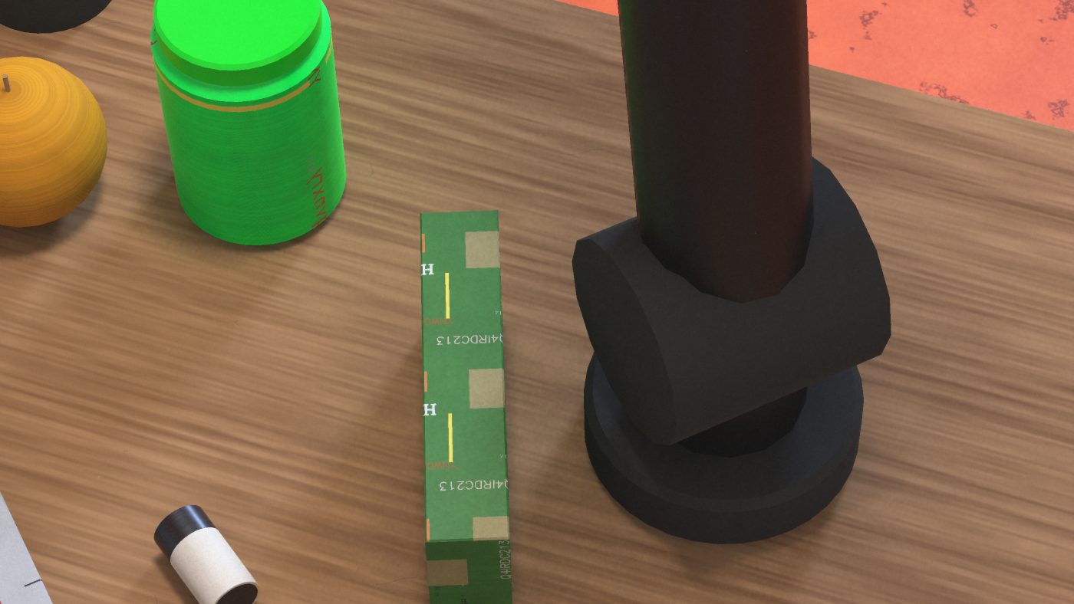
How far is the box near (464, 410) from where the picture was taken?
Options: 1.3 m | 1.9 m | 0.8 m | 0.6 m
1.3 m
How far is the battery near (204, 559) from where the picture was taken?
Options: 1.3 m | 2.6 m | 0.7 m | 0.3 m
1.3 m
How far is the surface at (821, 156) from where the picture was taken?
Options: 3.1 m | 0.7 m | 6.4 m | 1.5 m
1.5 m
How far is the surface at (574, 309) from where the picture was taken?
Options: 0.4 m | 0.7 m | 1.4 m
1.4 m
How far is the surface at (1064, 102) from where the picture was taken?
Options: 17.8 m | 9.1 m | 2.4 m | 4.6 m
2.4 m
How far is the surface at (161, 57) from where the picture was taken?
Options: 1.4 m | 2.8 m
1.4 m
Checking: how far is the surface at (101, 261) from my camera right now?
Options: 0.8 m | 0.3 m | 0.5 m | 1.4 m
1.4 m
Depth estimate for the surface at (545, 500), please.
Options: 1.3 m | 2.6 m | 0.7 m
1.3 m
